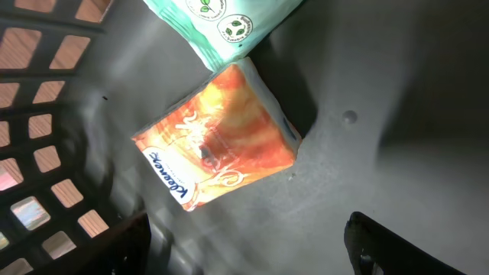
<question>If the photo is revealed on screen with a downward wipe, which of the orange Kleenex tissue pack or the pale green packet at (x=223, y=26) shows up first?</question>
<answer>the pale green packet</answer>
<question>If the photo is cropped starting at the upper edge, would the pale green packet at (x=223, y=26) be removed before the orange Kleenex tissue pack?</question>
<answer>yes</answer>
